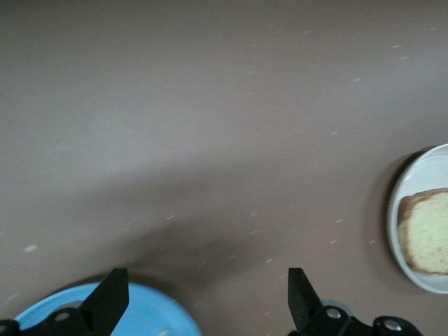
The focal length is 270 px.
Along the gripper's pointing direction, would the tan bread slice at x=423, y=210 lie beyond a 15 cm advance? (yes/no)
Yes.
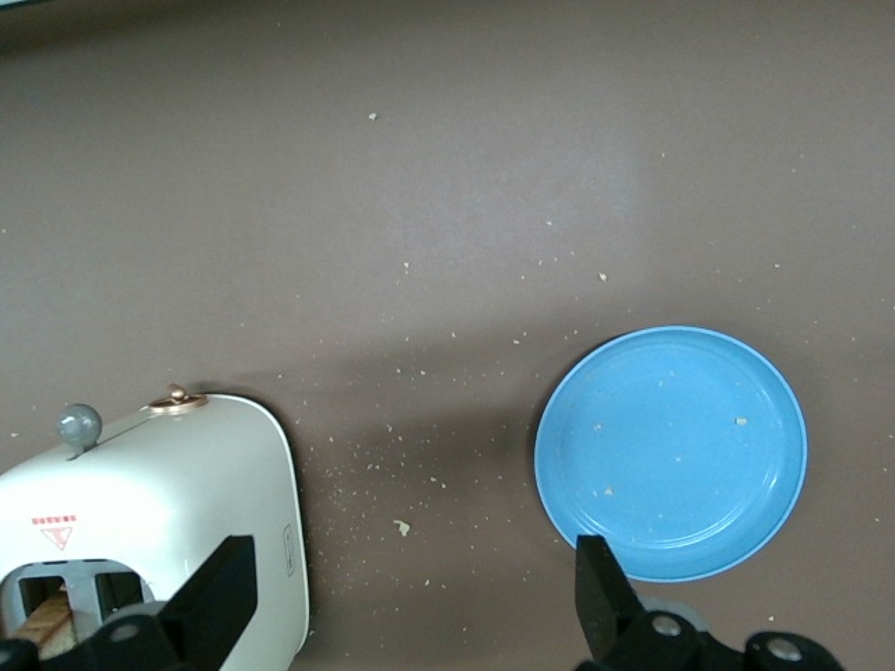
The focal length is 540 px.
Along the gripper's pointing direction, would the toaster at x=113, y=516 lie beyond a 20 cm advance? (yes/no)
No.
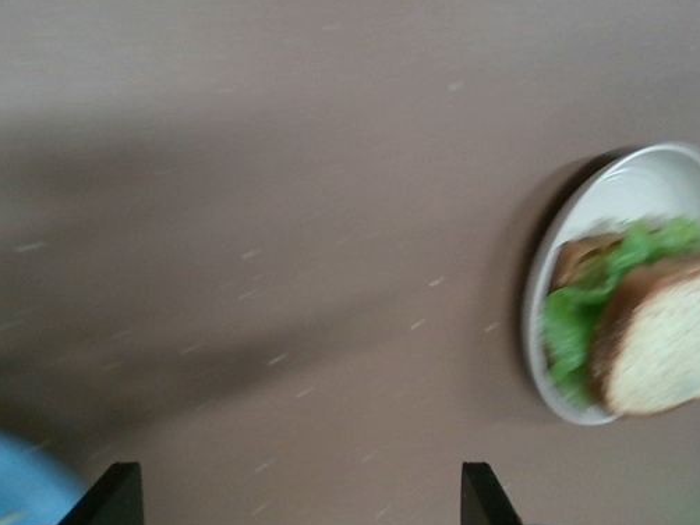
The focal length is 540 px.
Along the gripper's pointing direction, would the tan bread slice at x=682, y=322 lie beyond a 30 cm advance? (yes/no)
No.
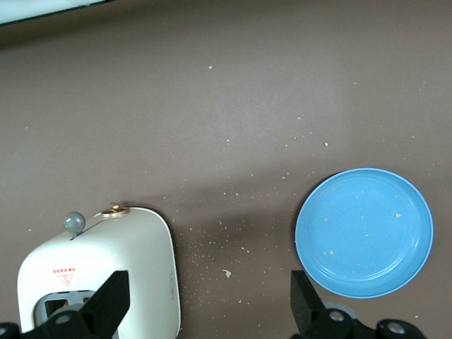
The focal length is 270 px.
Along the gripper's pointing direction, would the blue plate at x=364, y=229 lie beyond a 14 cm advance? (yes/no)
Yes.
